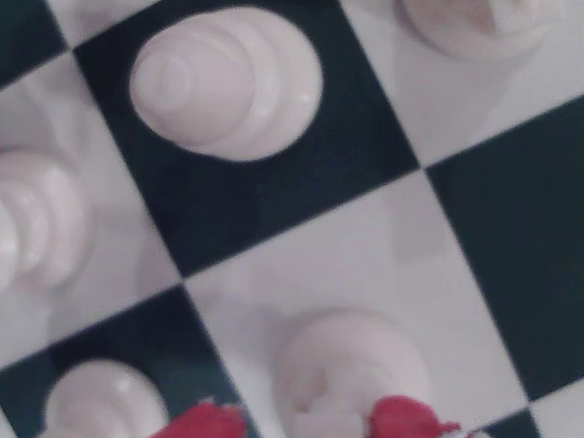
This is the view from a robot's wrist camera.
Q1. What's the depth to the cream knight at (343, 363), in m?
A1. About 0.124 m.

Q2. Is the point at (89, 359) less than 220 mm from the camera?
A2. Yes.

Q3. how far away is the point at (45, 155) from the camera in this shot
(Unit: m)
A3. About 0.129 m.

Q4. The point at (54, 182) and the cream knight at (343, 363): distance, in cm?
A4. About 4.7 cm.

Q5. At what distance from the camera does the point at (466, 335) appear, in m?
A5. About 0.129 m.

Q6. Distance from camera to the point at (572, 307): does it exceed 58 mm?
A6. Yes.

